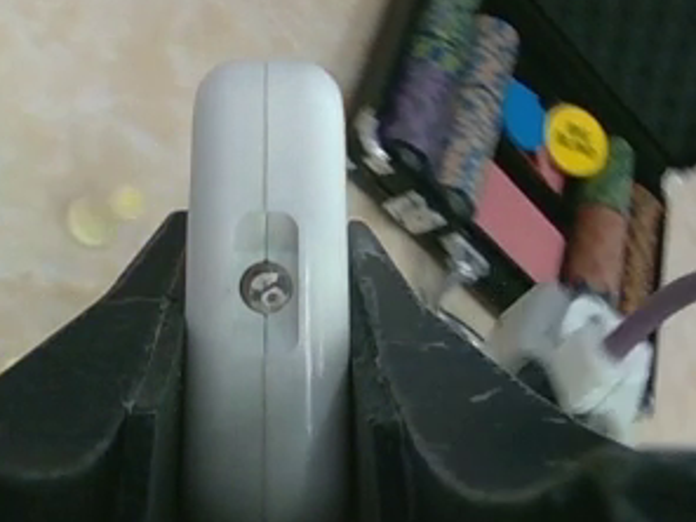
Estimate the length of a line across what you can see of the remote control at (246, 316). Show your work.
True span ≈ 1.7 cm
Opposite edges: (186, 316), (349, 316)
Span in the image = 349 − 186 = 163 px
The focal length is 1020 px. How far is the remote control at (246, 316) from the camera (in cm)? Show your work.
Depth = focal length × true span / span in the image = 1020 × 1.7 / 163 = 10.6 cm
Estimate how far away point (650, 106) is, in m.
0.79
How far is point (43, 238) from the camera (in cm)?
45.1
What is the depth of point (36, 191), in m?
0.46
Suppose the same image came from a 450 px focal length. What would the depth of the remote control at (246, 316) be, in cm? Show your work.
Depth = focal length × true span / span in the image = 450 × 1.7 / 163 = 4.7 cm
